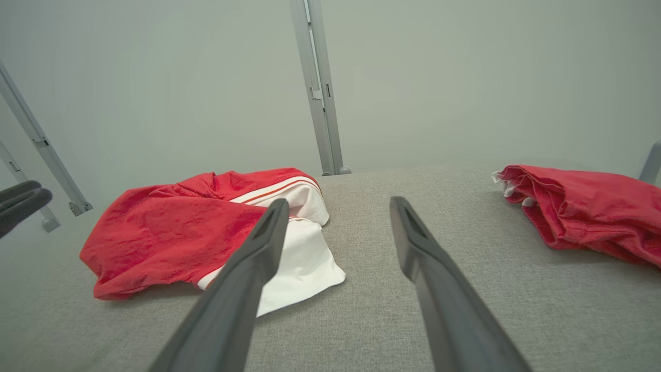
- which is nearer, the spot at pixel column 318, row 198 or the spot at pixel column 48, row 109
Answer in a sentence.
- That's the spot at pixel column 318, row 198.
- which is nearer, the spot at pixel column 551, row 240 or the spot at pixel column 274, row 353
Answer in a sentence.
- That's the spot at pixel column 274, row 353.
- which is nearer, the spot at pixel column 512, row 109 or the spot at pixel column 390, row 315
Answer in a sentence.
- That's the spot at pixel column 390, row 315.
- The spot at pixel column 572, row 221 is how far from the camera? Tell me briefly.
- Estimated at 8.7 inches.
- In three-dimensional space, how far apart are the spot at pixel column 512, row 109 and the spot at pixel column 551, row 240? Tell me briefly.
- About 23.9 inches, straight-line.
